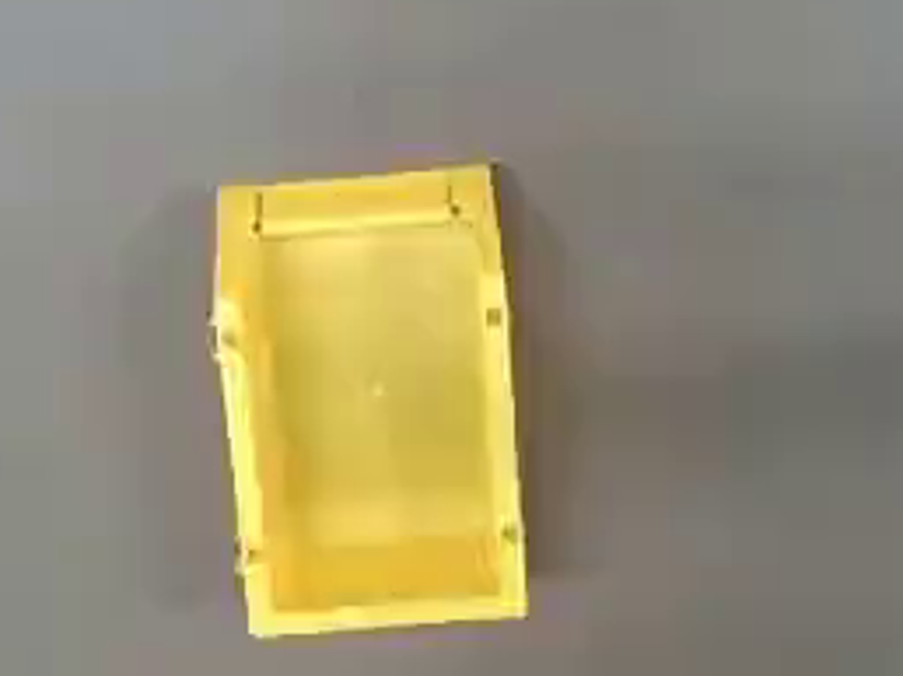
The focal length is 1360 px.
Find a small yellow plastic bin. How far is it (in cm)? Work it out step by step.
Pixel: (362, 285)
Opposite edges: (350, 179), (386, 626)
Size in pixels = sqrt((386 - 350)^2 + (626 - 179)^2) = 448 px
Real size: about 18.9 cm
Distance from the camera = focal length * real size / size in pixels = 1360 * 18.9 / 448 = 57.4 cm
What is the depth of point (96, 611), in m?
0.629
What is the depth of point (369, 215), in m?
0.568
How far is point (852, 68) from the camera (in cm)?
58.4
